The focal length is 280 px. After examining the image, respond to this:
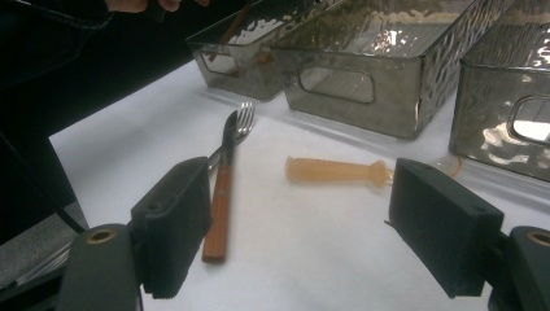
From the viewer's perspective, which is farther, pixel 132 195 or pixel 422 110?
pixel 132 195

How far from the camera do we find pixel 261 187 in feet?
0.82

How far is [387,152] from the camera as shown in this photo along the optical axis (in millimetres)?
242

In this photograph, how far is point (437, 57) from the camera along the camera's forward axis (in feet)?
0.71

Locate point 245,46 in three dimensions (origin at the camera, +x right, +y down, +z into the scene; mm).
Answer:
(-33, -124, 318)

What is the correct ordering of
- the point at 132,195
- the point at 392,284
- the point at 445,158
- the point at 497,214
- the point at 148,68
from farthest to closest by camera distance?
the point at 148,68 > the point at 132,195 > the point at 445,158 > the point at 392,284 > the point at 497,214

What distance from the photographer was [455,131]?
0.671 feet

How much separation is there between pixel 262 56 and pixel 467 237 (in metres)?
0.30

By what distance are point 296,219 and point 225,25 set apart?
361mm

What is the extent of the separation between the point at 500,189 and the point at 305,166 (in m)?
0.14

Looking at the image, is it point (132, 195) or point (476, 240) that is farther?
point (132, 195)

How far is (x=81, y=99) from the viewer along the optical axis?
96.4 cm

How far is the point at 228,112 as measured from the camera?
371 mm

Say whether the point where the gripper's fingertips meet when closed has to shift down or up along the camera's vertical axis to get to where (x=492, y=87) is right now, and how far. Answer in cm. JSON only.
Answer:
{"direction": "up", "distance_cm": 4.7}

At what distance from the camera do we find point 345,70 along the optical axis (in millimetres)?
240

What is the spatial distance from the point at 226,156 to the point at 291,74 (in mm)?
108

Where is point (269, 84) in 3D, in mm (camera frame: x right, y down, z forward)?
(-7, -89, 354)

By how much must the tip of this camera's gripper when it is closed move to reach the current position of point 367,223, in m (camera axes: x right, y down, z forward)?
(0.056, 0.041, 0.084)

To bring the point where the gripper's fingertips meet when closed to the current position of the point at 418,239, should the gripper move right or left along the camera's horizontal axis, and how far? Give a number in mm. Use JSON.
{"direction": "right", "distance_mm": 34}

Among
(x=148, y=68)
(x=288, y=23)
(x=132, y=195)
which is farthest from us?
(x=148, y=68)

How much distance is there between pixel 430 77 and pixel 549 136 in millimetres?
84

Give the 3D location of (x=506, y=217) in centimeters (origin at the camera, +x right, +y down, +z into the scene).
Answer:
(14.4, 3.8, 17.4)

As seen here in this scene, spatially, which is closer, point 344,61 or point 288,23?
point 344,61

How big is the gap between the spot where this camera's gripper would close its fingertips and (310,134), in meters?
0.18

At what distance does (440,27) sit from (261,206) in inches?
14.12

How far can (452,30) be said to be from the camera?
21.8 centimetres

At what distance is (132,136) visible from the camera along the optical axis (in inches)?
15.46
